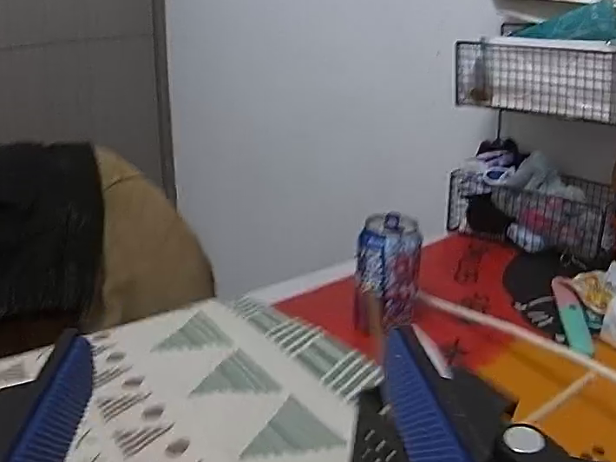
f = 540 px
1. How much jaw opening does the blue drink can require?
61 mm
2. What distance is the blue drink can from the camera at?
483 mm
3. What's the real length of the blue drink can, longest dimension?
114 mm
